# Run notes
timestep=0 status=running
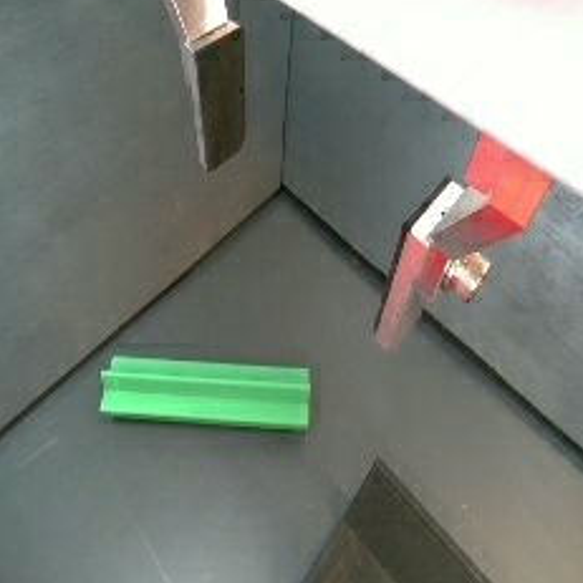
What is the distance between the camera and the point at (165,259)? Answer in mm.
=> 344
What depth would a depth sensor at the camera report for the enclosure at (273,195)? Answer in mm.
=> 415
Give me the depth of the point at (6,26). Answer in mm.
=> 275
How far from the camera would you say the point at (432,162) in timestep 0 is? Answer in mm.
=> 344
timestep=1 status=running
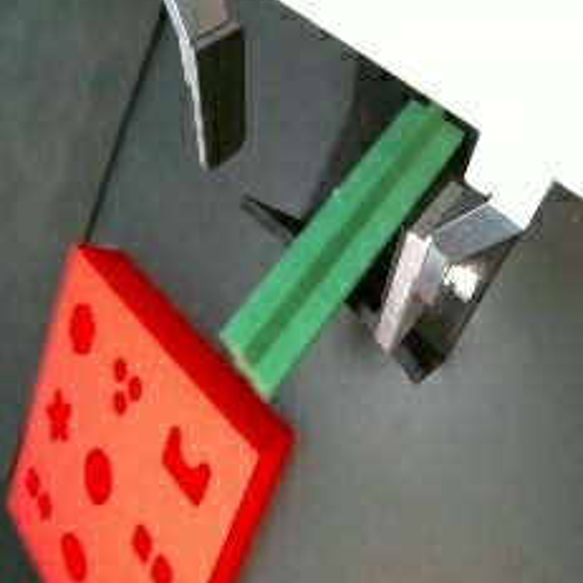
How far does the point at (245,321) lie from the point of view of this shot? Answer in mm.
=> 185
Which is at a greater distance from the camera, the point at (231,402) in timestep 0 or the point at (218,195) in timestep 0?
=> point at (218,195) in timestep 0
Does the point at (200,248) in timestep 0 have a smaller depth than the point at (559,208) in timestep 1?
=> nope
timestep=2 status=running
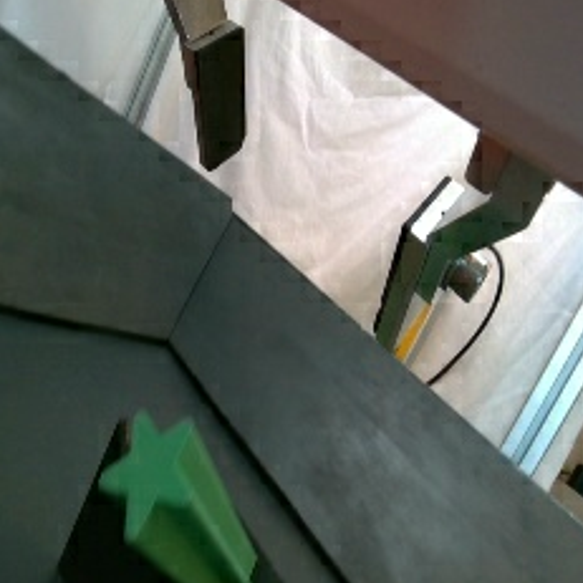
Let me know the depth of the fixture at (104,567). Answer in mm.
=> 192
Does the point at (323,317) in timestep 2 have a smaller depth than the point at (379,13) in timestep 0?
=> nope
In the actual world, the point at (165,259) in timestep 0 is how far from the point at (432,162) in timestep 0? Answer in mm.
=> 239
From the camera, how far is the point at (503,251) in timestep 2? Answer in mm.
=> 559
